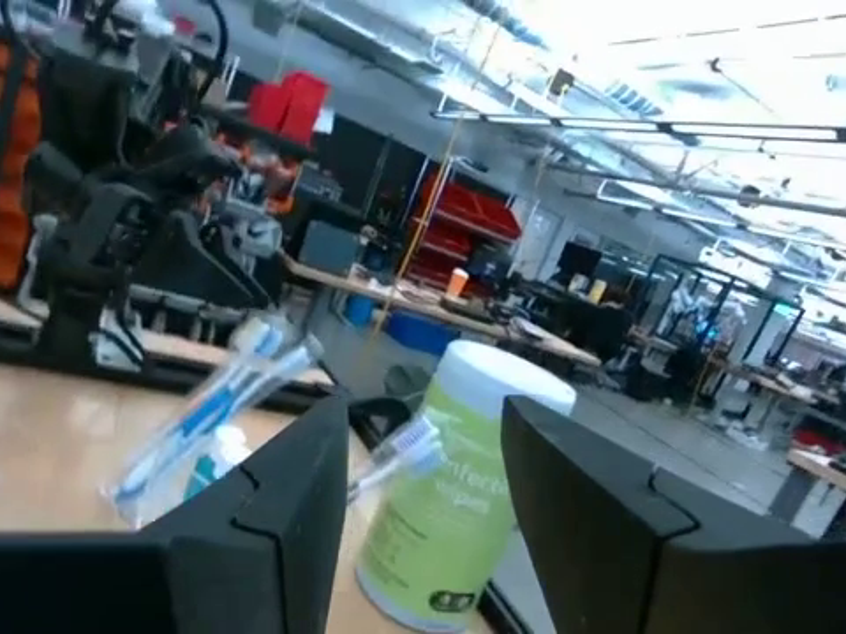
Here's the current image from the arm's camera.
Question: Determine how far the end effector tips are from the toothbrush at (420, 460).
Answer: approximately 10.7 inches

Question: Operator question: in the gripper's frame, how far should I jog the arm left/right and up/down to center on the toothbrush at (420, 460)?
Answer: right 0.9 inches, down 6.3 inches

